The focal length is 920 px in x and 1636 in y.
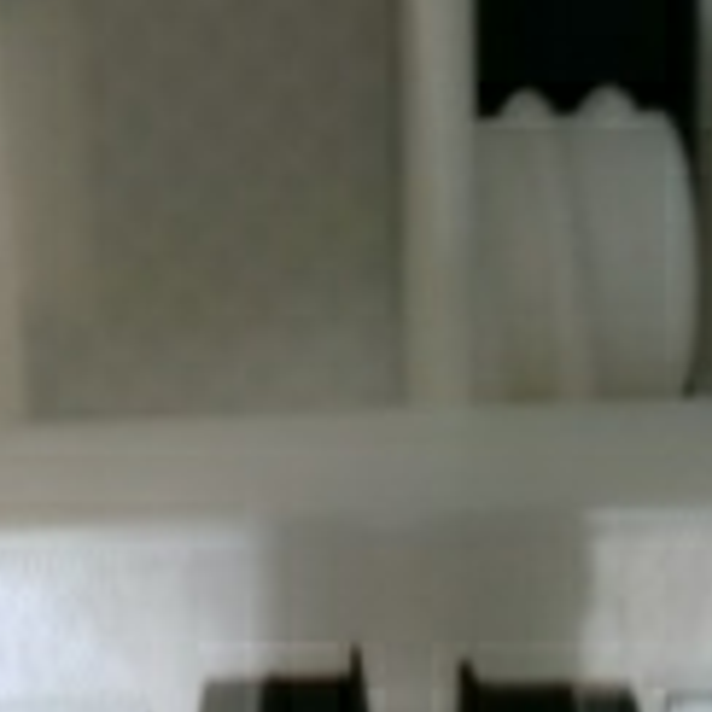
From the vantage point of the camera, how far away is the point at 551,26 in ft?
0.440

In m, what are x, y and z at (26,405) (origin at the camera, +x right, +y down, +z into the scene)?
(-0.051, 0.004, 0.143)

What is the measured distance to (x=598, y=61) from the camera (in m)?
0.136

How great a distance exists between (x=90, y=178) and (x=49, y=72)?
0.010 metres

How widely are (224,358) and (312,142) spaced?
2.4 cm

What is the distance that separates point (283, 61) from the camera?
0.439 feet

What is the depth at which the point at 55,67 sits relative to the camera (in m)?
0.133

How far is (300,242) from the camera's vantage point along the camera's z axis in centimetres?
14.0

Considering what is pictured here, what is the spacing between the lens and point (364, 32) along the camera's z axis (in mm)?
133

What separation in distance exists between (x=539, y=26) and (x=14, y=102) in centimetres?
7.7

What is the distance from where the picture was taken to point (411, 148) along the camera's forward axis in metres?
0.135

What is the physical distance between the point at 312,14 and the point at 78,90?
35mm

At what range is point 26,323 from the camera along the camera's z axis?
0.461 feet

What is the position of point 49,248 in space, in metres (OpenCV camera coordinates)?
(-0.046, -0.009, 0.138)

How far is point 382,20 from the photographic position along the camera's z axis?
0.437ft

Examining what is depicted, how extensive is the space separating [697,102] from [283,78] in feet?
0.195

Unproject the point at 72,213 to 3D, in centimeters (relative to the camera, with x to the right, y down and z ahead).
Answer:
(-4.2, -1.2, 13.7)

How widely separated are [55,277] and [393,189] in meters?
0.052
